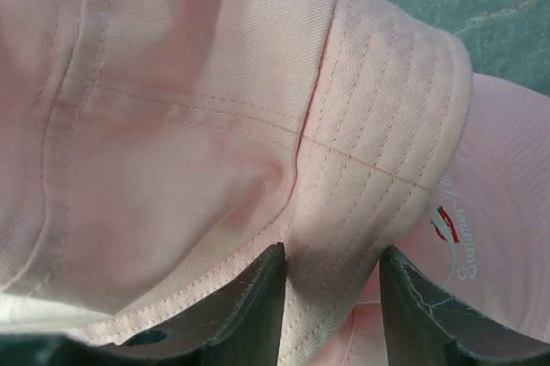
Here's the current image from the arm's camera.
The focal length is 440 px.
How far must I translate sideways so my jaws align with the pink hat @ (196, 104) in inches?
left 1.6
How much farther forward along the gripper's axis is the pink hat @ (196, 104) than the fingertips in inches?
1.1
